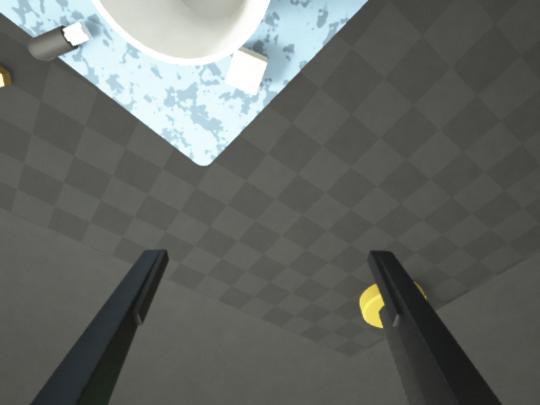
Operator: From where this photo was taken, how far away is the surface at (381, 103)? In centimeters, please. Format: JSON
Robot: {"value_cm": 26.1}
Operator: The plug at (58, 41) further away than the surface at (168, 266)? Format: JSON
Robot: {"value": false}
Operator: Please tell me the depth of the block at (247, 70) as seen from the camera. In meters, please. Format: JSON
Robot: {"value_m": 0.220}
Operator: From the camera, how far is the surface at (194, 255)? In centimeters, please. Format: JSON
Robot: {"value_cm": 37.2}
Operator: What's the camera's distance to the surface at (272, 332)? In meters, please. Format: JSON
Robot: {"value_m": 1.806}
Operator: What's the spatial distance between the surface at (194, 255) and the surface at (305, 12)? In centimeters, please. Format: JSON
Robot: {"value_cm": 29.1}
